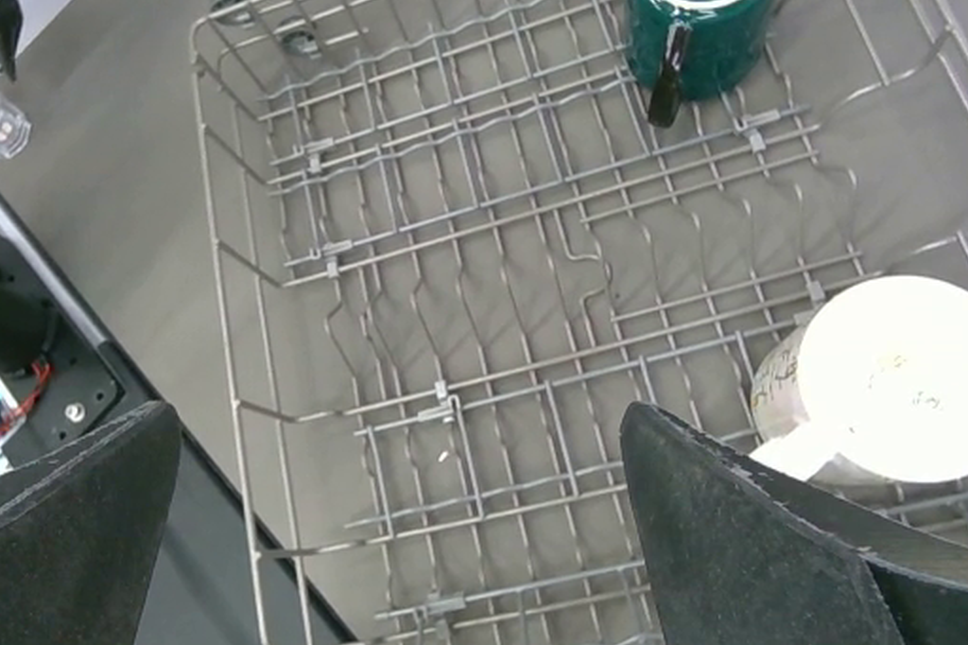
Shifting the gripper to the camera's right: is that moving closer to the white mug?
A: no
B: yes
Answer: B
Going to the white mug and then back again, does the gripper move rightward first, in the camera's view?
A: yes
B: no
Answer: A
